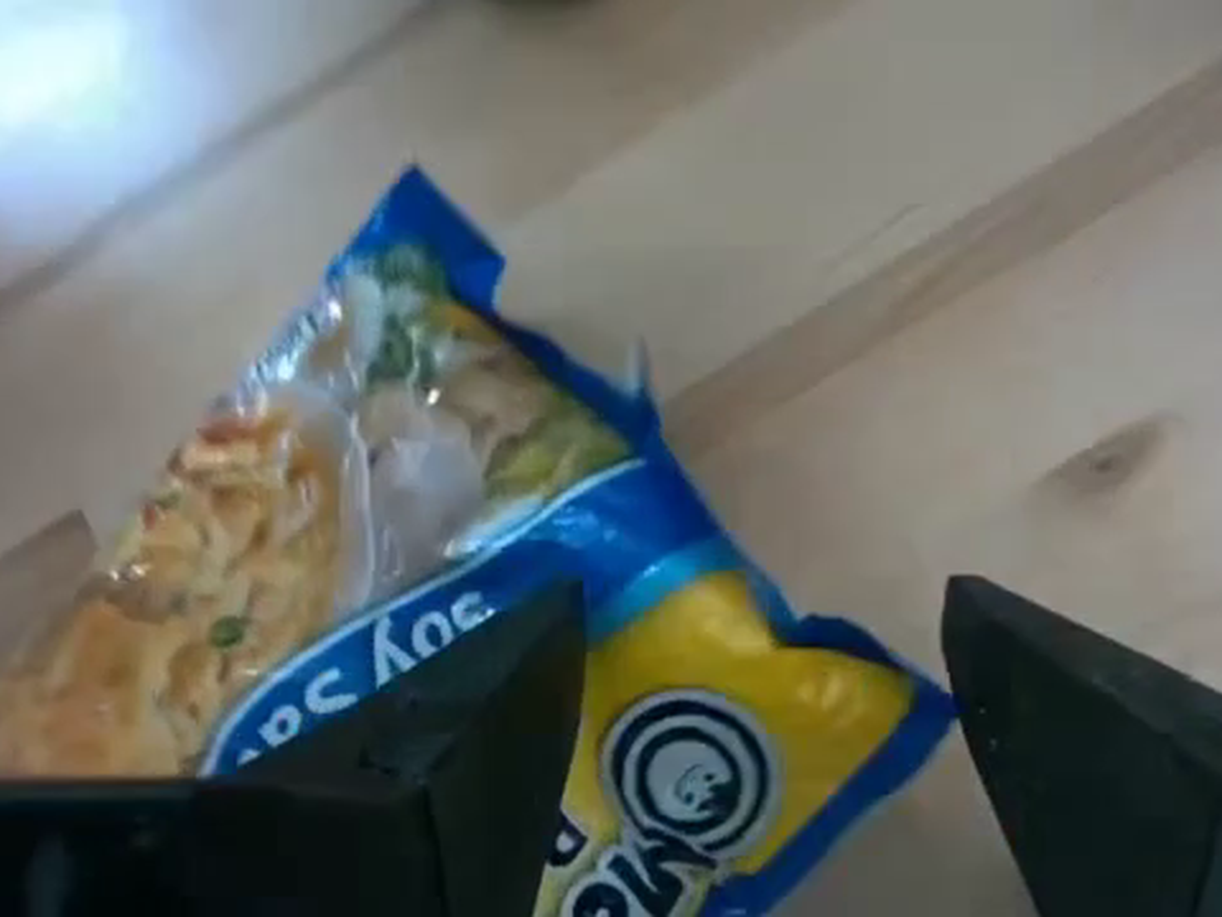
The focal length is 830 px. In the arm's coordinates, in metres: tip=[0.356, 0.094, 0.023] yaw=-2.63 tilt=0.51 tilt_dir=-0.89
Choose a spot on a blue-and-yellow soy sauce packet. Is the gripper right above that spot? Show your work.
Blue-and-yellow soy sauce packet: at (665, 643)
Spot straight below the gripper: (768, 609)
Error right in the picture ≈ -0.012 m
Error up in the picture ≈ -0.003 m
Picture right, in the arm's axes = (cos(yaw), sin(yaw)) = (cos(-2.63), sin(-2.63)) = (-0.872, -0.490)
Picture up, in the arm's axes = (-sin(yaw), cos(yaw)) = (0.490, -0.872)
Move = error right × picture right + error up × picture up = -0.012 × (-0.872, -0.490) + (-0.003) × (0.490, -0.872) = (0.009, 0.008) m
New position = tip + move = (0.356, 0.094) + (0.009, 0.008) = (0.365, 0.102) m
Length of the move = √(0.009² + 0.008²) = 0.012 m
Lined up (within 0.02 m)? 0.012 < 0.02, so yes
